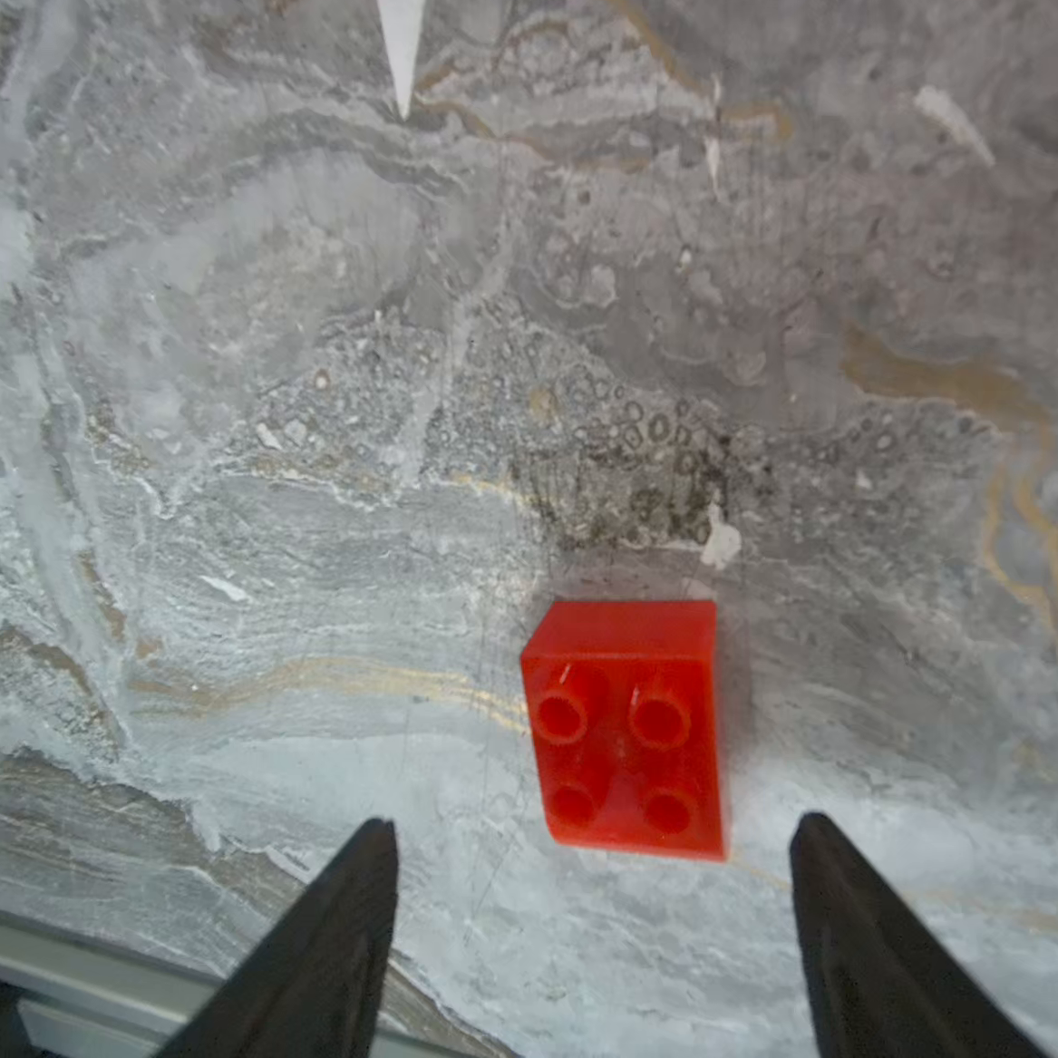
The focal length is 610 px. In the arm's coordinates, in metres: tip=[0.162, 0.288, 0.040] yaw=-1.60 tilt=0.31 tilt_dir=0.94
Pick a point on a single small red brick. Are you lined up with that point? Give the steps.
Single small red brick: pixel (626, 734)
Where the gripper would land: (623, 795)
Error right in the picture ≈ 0.000 m
Error up in the picture ≈ 0.011 m
Picture right, in the arm's axes = (cos(yaw), sin(yaw)) = (cos(-1.60), sin(-1.60)) = (-0.029, -1.000)
Picture up, in the arm's axes = (-sin(yaw), cos(yaw)) = (1.000, -0.029)
Move = error right × picture right + error up × picture up = 0.000 × (-0.029, -1.000) + 0.011 × (1.000, -0.029) = (0.011, 0.000) m
New position = tip + move = (0.162, 0.288) + (0.011, 0.000) = (0.173, 0.288) m
Distance to move = √(0.011² + 0.000²) = 0.011 m
Lined up (within 0.02 m)? 0.011 < 0.02, so yes
